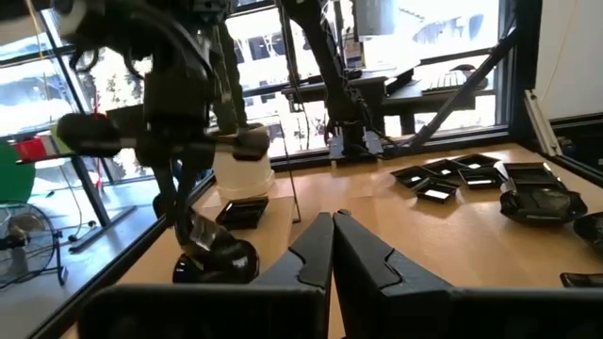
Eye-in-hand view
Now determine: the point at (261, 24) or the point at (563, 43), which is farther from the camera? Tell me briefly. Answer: The point at (261, 24) is more distant.
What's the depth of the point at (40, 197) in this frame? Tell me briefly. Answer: It's about 10.6 ft away.
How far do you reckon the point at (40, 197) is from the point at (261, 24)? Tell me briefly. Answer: My estimate is 9.7 ft.
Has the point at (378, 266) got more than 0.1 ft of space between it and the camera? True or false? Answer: true
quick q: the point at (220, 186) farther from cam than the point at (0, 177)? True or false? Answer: false
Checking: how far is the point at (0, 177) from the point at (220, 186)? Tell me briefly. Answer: Straight line: 8.1 ft.
